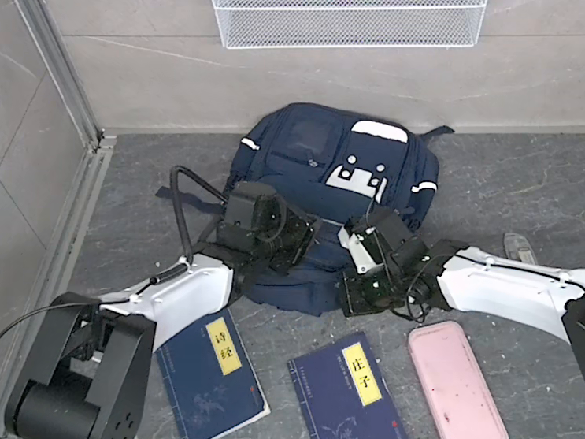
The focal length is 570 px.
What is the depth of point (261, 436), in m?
0.838
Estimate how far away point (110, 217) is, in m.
1.097
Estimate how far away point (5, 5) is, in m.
0.980
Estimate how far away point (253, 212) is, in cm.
73.7
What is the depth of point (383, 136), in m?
1.140
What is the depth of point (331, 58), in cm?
113.5
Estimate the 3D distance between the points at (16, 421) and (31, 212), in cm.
64.3
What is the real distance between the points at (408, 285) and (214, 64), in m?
0.658
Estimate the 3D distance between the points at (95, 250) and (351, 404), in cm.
54.3
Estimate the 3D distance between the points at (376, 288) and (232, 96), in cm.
58.2
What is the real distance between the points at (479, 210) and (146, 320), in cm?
74.6
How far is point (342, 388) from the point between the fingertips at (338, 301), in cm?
13.2
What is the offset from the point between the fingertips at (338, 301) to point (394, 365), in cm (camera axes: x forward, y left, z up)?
-2.0, -8.8, -9.7
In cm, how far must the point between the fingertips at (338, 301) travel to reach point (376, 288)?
14.2
